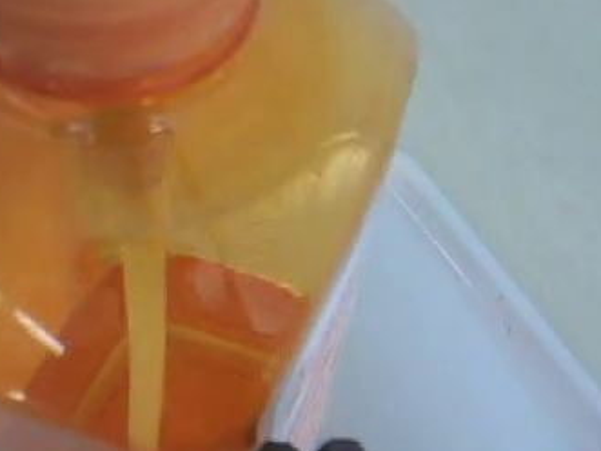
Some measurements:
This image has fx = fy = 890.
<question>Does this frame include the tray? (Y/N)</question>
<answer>Y.</answer>
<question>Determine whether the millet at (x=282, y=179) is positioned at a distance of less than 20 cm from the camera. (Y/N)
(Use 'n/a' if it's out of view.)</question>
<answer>n/a</answer>
